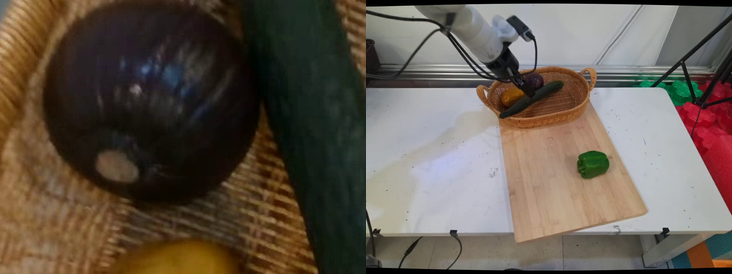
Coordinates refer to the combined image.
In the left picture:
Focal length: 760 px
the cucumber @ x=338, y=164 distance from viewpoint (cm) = 26.3
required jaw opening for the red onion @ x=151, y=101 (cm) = 8.1
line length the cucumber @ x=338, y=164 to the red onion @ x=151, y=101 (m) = 0.069
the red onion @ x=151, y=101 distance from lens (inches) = 10.4
